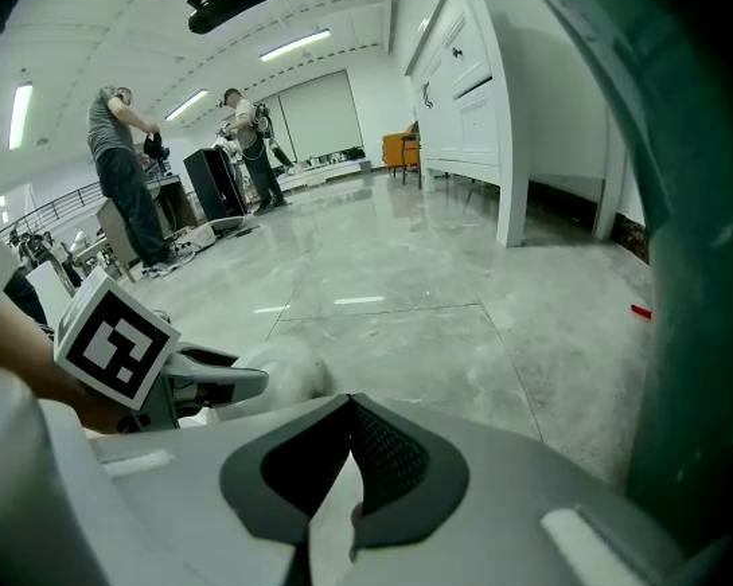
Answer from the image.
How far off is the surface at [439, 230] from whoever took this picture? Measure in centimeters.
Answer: 64 cm from the camera.
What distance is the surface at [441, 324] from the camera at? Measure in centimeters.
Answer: Maybe 31 cm.
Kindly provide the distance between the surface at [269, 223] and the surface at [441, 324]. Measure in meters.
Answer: Looks like 1.44 m.
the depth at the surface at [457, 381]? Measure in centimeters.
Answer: 23 cm, roughly.
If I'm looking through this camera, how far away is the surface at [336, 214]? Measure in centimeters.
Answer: Approximately 111 cm.
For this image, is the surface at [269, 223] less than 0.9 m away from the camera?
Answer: No
